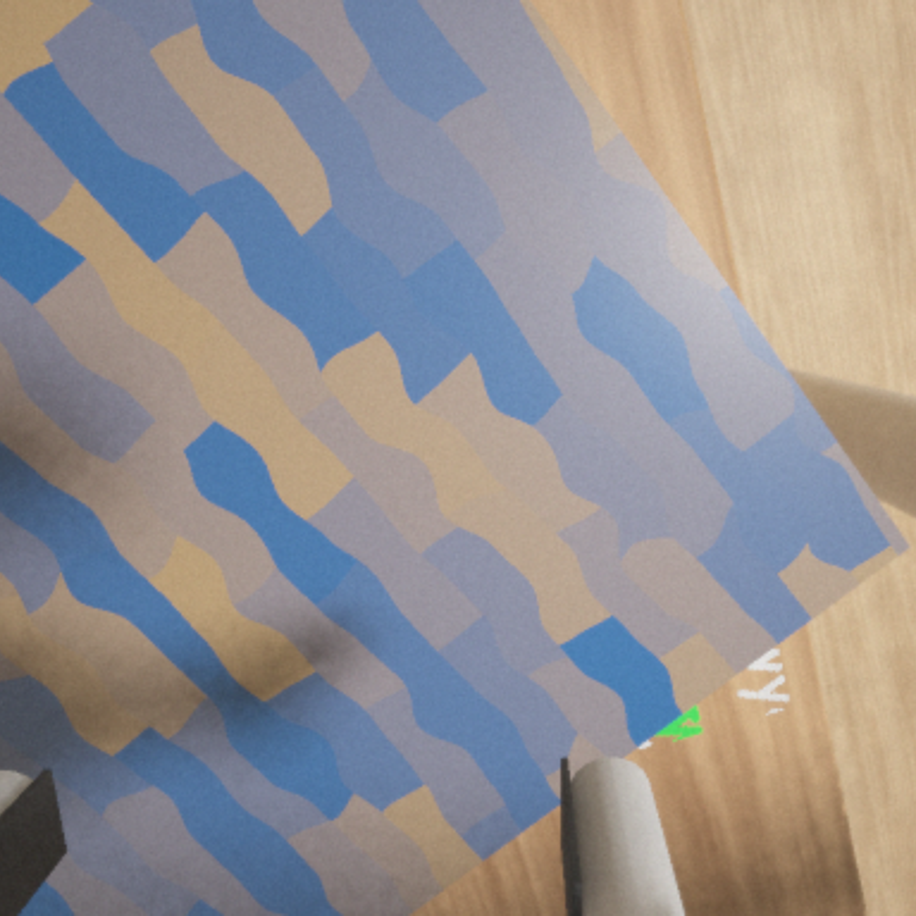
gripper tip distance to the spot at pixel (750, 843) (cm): 21
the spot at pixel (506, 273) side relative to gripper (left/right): right
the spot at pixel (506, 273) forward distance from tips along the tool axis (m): 0.12
